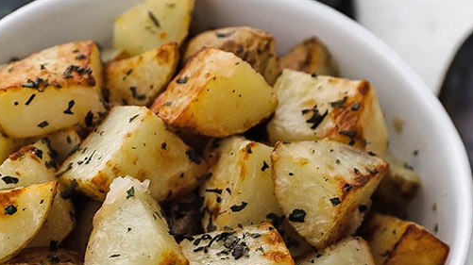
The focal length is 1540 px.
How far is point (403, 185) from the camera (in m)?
0.455
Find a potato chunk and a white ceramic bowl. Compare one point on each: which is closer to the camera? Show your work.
Potato chunk: pixel (134, 157), depth: about 41.6 cm
White ceramic bowl: pixel (211, 8), depth: about 48.3 cm
Depths: 41.6 < 48.3
Closer to the camera: potato chunk
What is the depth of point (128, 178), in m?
0.411
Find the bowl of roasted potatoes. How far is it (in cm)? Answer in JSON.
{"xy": [185, 212], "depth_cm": 43.4}
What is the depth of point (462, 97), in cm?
52.7
